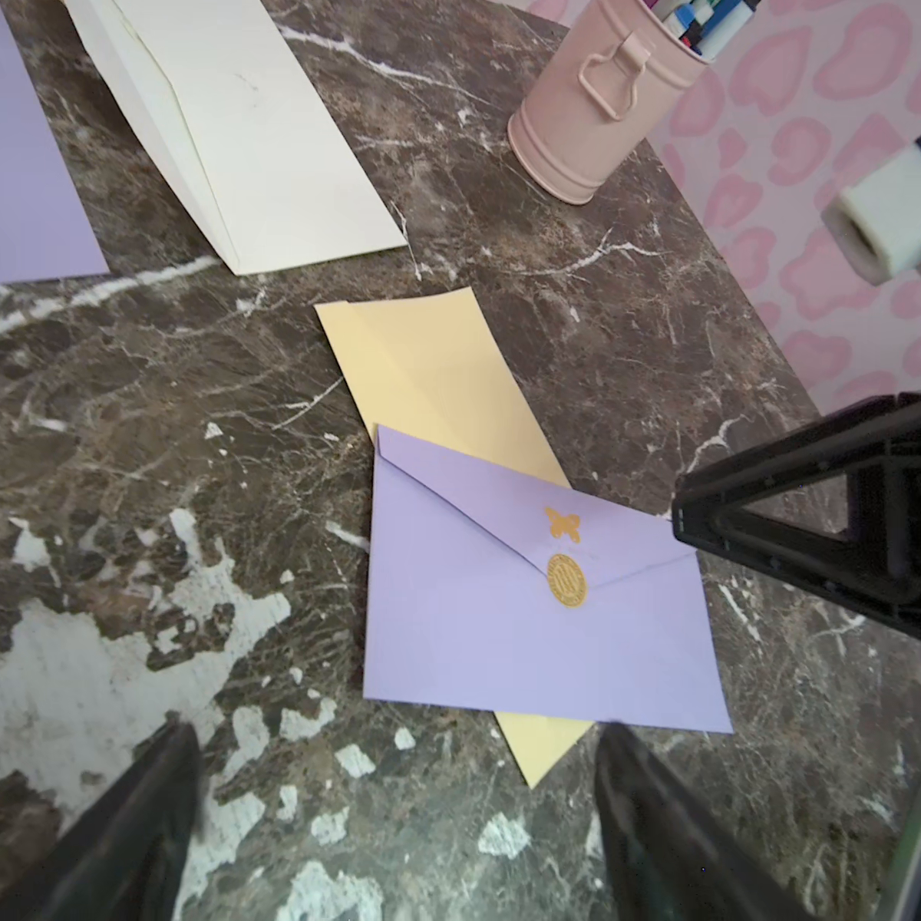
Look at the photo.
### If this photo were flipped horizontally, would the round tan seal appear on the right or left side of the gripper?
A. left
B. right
A

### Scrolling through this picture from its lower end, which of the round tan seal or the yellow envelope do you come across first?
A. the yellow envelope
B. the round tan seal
B

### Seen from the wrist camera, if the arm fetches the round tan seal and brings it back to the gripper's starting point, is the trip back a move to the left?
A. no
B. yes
B

